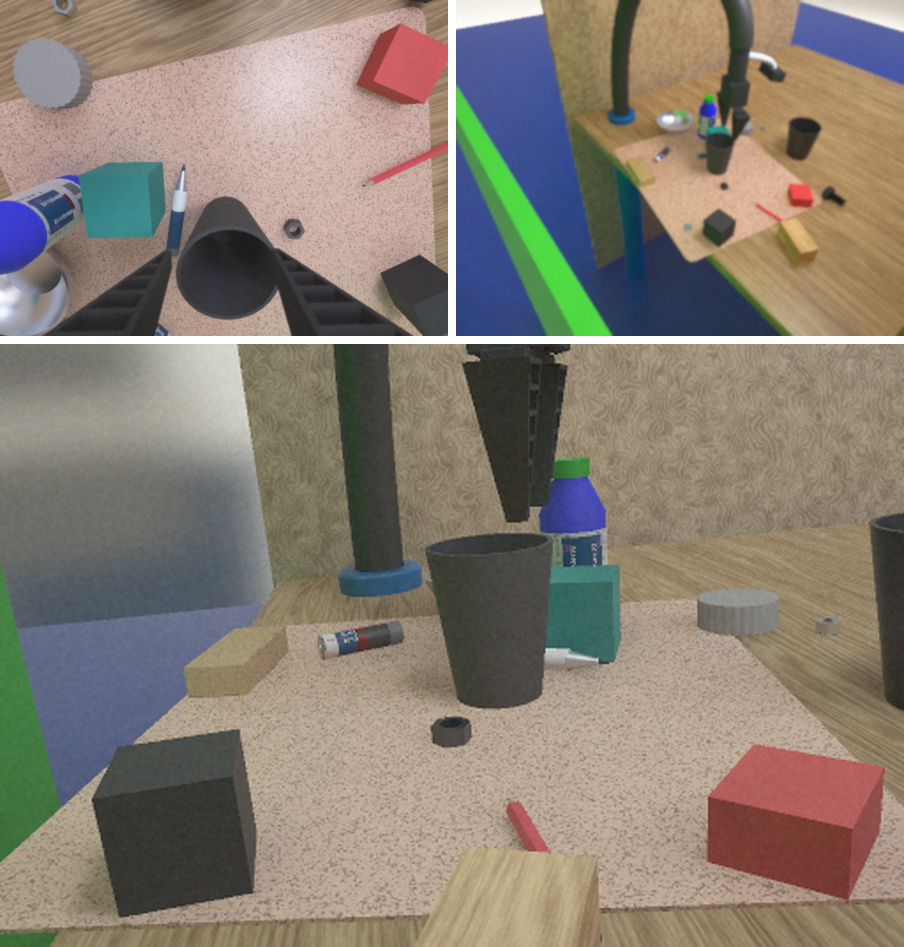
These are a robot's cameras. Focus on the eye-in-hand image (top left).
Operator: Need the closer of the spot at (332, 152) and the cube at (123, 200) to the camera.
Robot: the cube at (123, 200)
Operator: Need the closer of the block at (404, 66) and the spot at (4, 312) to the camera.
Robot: the block at (404, 66)
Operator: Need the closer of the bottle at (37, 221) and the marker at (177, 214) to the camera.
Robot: the bottle
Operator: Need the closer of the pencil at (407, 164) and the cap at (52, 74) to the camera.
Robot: the cap
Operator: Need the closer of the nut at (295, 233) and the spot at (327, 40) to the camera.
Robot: the spot at (327, 40)
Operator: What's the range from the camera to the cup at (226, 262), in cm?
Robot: 23.9 centimetres
